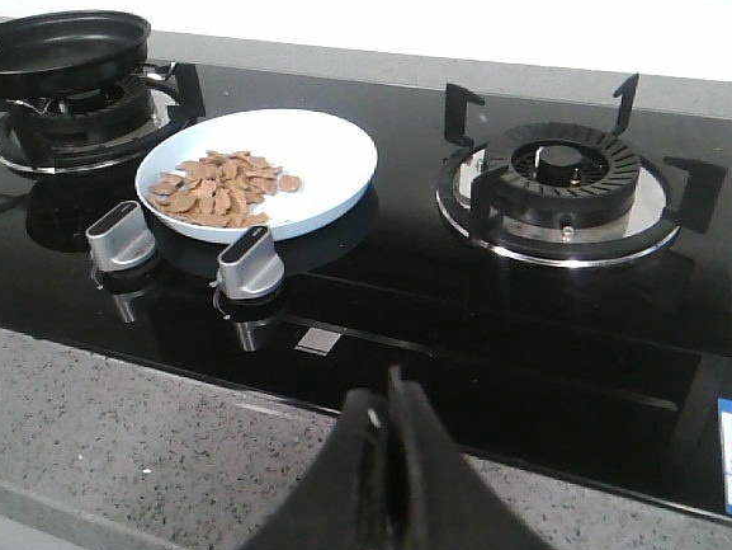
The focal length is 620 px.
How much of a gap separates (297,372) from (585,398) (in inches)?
6.08

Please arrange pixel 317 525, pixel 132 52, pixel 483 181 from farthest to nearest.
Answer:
pixel 132 52 → pixel 483 181 → pixel 317 525

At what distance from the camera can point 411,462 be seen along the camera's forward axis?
0.09m

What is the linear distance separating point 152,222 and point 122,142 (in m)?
0.12

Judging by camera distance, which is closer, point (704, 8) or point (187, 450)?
point (187, 450)

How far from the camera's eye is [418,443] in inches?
3.55

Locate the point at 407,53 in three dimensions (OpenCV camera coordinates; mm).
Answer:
(50, -261, 736)

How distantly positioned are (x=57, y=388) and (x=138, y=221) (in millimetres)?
119

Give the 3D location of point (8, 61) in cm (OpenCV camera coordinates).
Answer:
(-32.1, -19.1, 56.6)

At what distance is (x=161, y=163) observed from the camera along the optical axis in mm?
508

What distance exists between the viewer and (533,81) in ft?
2.16

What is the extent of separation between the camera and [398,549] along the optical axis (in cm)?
9.6

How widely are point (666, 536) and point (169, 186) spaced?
15.62 inches

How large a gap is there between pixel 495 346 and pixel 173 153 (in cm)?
31.7

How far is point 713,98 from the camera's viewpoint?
0.61 meters

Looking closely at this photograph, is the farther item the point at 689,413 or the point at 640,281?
the point at 640,281

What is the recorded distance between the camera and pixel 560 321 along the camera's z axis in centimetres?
37.0

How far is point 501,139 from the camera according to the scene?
1.588ft

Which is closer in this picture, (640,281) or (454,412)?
(454,412)

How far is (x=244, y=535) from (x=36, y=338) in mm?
195

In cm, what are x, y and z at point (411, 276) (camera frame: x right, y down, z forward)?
(3.0, 0.1, 40.9)

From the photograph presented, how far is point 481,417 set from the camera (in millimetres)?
321

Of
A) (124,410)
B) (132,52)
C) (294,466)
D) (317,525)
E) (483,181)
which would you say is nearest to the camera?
(317,525)
